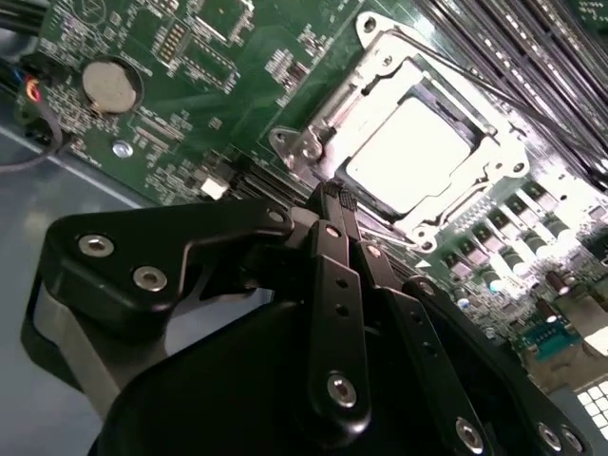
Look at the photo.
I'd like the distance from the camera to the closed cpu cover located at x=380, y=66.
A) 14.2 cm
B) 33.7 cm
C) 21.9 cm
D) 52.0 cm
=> A
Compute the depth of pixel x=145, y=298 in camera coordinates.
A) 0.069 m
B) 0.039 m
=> A
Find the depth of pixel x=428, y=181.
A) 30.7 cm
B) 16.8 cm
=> B
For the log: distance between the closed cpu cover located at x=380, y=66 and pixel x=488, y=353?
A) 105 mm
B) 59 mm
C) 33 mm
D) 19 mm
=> A
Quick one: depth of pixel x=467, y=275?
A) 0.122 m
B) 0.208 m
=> B
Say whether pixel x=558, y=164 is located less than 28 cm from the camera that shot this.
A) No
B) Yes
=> B
